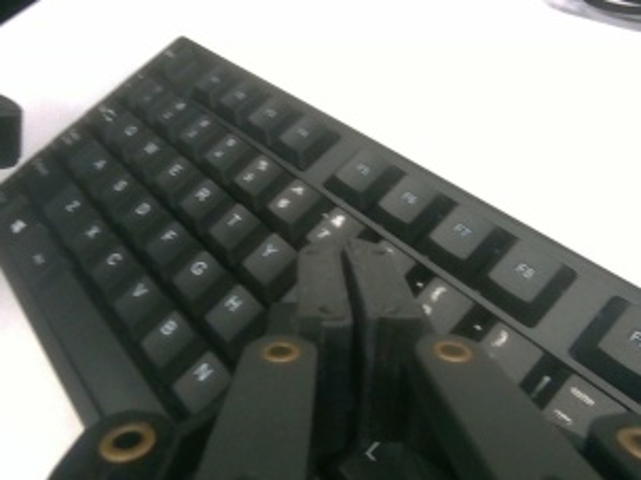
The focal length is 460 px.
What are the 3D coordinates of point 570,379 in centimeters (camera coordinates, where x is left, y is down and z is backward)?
(-5.5, 3.1, -10.3)

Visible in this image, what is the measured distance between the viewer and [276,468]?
47 mm

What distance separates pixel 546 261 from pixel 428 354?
0.067m

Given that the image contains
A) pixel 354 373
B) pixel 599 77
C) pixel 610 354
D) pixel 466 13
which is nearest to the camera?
pixel 354 373

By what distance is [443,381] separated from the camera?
0.061 m

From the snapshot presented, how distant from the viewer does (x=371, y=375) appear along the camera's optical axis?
0.074m

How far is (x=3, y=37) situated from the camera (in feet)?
1.020

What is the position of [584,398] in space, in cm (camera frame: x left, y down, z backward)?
(-5.7, 3.4, -10.1)

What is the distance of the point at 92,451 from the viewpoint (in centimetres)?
5.1

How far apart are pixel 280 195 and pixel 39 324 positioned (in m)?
0.095

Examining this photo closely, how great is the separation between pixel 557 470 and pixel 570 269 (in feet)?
0.270

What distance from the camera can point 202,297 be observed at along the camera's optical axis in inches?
5.44

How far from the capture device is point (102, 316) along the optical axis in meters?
0.146

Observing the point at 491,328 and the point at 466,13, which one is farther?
the point at 466,13

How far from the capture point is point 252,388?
0.195 ft

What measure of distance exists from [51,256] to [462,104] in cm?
16.7

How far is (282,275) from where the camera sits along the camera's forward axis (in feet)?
0.445

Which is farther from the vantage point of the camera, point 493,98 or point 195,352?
point 493,98

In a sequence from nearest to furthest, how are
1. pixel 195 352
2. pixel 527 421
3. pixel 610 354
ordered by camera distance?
pixel 527 421 → pixel 610 354 → pixel 195 352

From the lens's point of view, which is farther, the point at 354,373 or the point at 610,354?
the point at 610,354

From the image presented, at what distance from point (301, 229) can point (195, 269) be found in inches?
1.40

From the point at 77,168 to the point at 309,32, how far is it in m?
0.130

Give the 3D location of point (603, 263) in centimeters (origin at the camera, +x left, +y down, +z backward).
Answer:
(-8.3, 0.7, -13.8)
